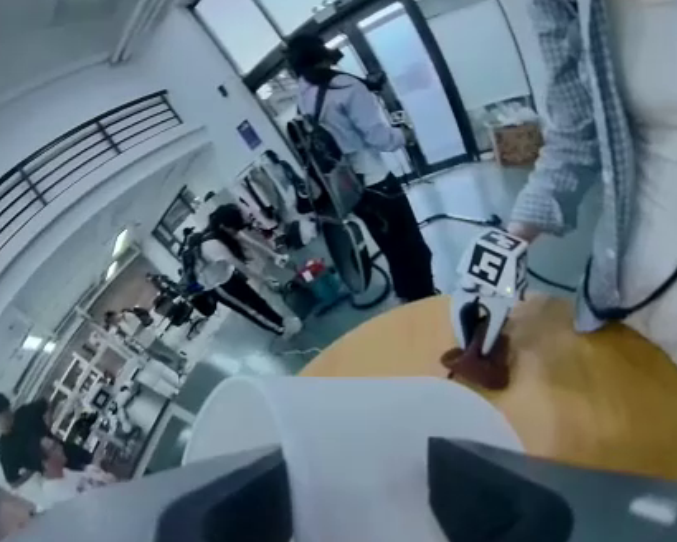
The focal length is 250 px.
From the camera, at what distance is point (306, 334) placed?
205.5cm

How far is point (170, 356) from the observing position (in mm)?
3352

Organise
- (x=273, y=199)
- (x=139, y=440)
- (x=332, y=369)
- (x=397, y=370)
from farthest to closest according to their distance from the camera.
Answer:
1. (x=273, y=199)
2. (x=139, y=440)
3. (x=332, y=369)
4. (x=397, y=370)

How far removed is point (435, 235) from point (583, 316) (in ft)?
6.217

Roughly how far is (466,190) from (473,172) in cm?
49.6

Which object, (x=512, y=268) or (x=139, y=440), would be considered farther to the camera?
(x=139, y=440)

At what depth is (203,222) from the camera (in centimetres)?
405.8

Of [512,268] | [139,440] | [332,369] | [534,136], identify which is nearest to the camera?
[512,268]

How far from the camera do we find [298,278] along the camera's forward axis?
200.3cm

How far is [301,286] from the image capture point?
80.04 inches

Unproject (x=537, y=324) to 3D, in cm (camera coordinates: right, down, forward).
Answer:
(38.8, 8.9, 39.4)

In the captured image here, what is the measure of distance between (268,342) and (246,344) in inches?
17.44

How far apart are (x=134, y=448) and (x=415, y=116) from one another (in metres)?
3.992

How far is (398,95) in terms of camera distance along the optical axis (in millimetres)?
2792

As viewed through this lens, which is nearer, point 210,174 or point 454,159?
point 454,159

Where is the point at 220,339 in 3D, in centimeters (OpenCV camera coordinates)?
(-167.9, 91.4, 323.3)

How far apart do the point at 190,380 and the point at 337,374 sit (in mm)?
3277

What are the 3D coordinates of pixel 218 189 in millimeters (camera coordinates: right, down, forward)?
(-2152, -1537, 4338)

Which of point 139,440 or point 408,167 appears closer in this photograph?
point 139,440

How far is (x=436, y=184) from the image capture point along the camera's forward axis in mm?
2976

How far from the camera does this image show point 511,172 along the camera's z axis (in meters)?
2.295

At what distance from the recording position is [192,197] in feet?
15.299

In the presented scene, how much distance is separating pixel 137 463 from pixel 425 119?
403.8 centimetres
